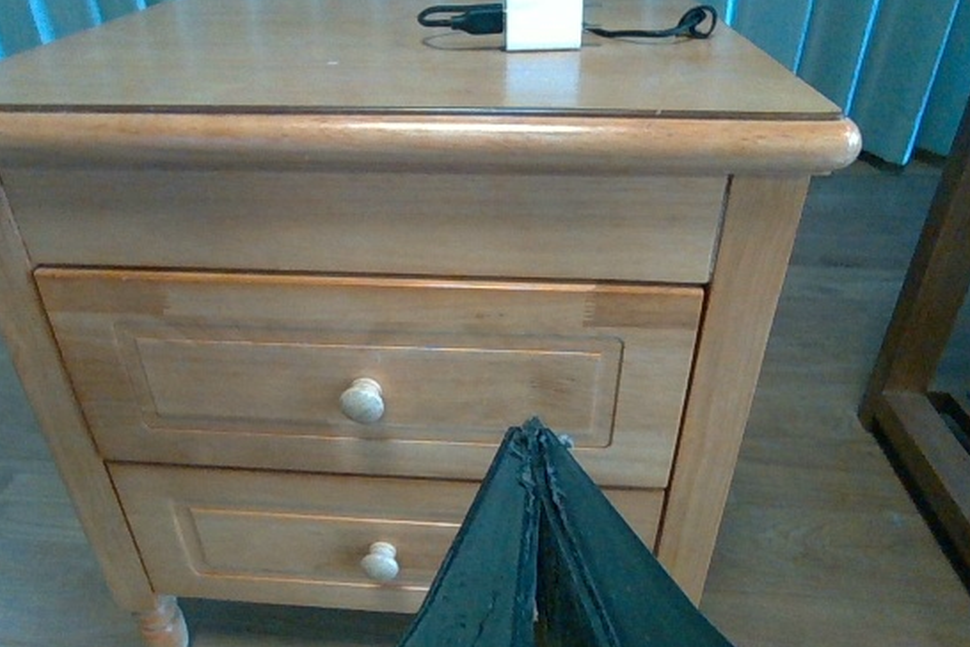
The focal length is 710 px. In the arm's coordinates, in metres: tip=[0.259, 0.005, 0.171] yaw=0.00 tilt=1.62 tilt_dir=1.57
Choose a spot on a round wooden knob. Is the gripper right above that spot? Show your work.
Round wooden knob: pixel (365, 406)
Where the gripper would land: below the picture
Gap right in the picture ≈ -0.065 m
Gap up in the picture ≈ 0.252 m
Picture right, in the arm's axes = (cos(yaw), sin(yaw)) = (cos(0.00), sin(0.00)) = (1.000, 0.000)
Picture up, in the arm's axes = (-sin(yaw), cos(yaw)) = (0.000, 1.000)
Move = gap right × picture right + gap up × picture up = -0.065 × (1.000, 0.000) + 0.252 × (0.000, 1.000) = (-0.065, 0.252) m
Goal = tip + move = (0.259, 0.005) + (-0.065, 0.252) = (0.194, 0.257) m
Length of the move = √((-0.065)² + 0.252²) = 0.260 m
Lined up (within 0.02 m)? 0.260 ≥ 0.02, so no
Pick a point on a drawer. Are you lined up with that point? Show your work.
Drawer: pixel (214, 370)
Where the gripper would land: below the picture
Gap right in the picture ≈ -0.158 m
Gap up in the picture ≈ 0.275 m
Picture right, in the arm's axes = (cos(yaw), sin(yaw)) = (cos(0.00), sin(0.00)) = (1.000, 0.000)
Picture up, in the arm's axes = (-sin(yaw), cos(yaw)) = (0.000, 1.000)
Move = gap right × picture right + gap up × picture up = -0.158 × (1.000, 0.000) + 0.275 × (0.000, 1.000) = (-0.158, 0.275) m
Goal = tip + move = (0.259, 0.005) + (-0.158, 0.275) = (0.101, 0.280) m
Length of the move = √((-0.158)² + 0.275²) = 0.317 m
Lined up (within 0.02 m)? 0.317 ≥ 0.02, so no
